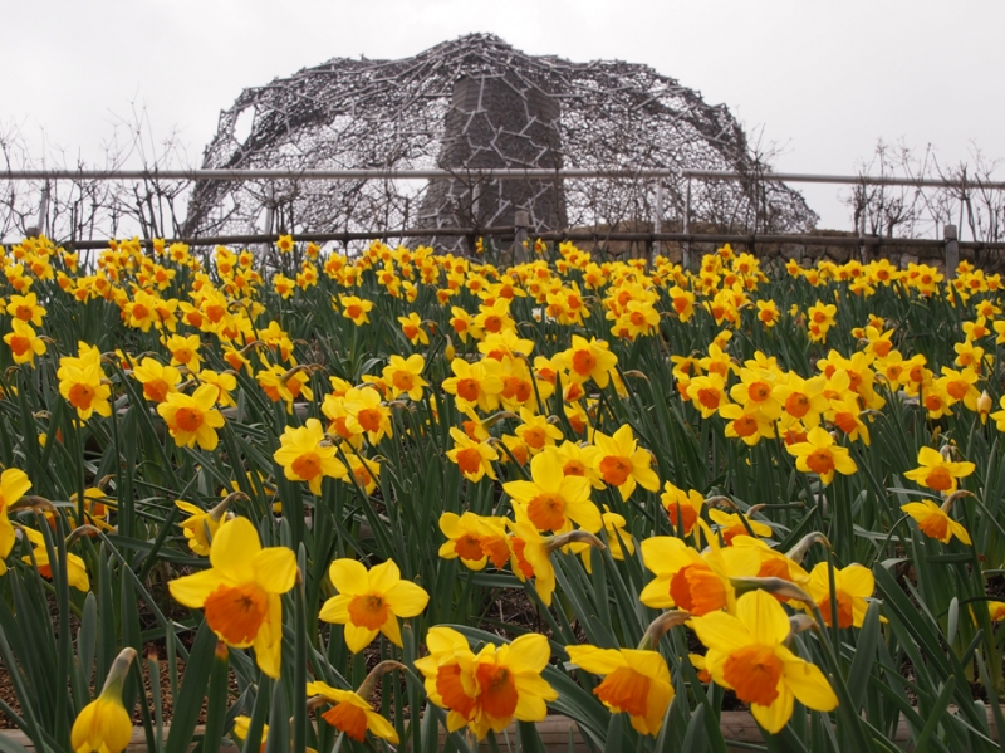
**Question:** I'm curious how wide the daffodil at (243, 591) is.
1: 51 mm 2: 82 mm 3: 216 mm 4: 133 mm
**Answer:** 2

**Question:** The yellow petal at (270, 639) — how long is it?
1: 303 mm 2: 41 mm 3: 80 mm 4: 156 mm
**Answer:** 2

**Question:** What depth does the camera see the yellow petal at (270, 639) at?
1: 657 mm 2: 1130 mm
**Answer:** 1

